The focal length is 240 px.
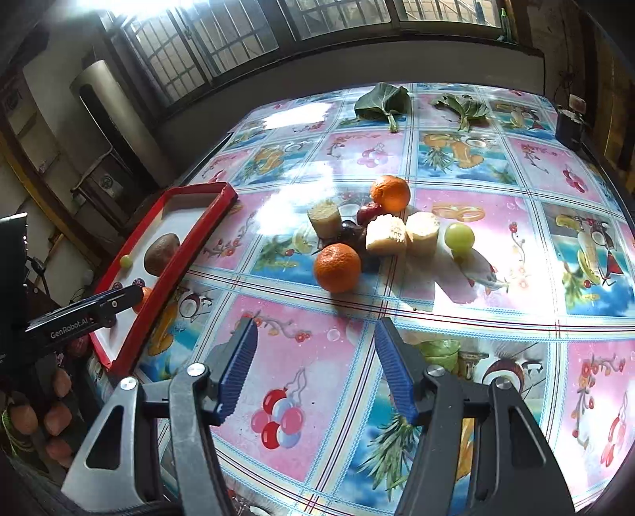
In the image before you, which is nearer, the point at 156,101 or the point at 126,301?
the point at 126,301

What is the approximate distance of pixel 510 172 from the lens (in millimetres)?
203

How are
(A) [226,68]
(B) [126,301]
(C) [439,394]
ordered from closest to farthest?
(C) [439,394], (B) [126,301], (A) [226,68]

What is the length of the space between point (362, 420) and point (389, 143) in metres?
0.321

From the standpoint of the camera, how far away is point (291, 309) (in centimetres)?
19.7

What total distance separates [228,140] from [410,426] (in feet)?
2.147

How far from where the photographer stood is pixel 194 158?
5.501 ft

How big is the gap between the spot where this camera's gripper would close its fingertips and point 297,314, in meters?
0.065

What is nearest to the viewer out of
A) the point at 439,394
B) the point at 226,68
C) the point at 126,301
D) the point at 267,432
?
the point at 439,394

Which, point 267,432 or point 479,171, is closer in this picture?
point 267,432

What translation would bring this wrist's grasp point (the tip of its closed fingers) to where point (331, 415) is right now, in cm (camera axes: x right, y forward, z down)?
(1.0, 0.7, 6.3)

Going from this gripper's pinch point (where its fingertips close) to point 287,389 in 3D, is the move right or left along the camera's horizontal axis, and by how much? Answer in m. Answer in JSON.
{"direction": "left", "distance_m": 0.021}

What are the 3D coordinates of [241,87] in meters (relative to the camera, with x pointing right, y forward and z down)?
(-0.452, 1.173, -1.067)

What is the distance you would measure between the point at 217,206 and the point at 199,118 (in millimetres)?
1624

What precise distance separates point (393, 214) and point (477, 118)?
28.1 centimetres

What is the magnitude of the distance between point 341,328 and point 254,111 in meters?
0.738

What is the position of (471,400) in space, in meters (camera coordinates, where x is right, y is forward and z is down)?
(0.051, 0.058, 0.045)

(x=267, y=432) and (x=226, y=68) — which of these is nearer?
(x=267, y=432)

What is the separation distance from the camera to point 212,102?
1.288 metres

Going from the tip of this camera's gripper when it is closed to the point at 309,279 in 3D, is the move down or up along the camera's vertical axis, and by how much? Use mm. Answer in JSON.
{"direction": "up", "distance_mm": 21}

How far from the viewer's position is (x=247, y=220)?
0.293 metres

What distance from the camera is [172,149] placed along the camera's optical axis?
164.5 centimetres

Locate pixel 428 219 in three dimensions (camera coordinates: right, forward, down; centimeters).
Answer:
(8.7, 17.2, -3.3)

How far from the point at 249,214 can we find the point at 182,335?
167mm

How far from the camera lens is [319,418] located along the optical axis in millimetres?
137

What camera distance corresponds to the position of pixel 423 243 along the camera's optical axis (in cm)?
17.2

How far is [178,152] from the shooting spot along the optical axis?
5.431 feet
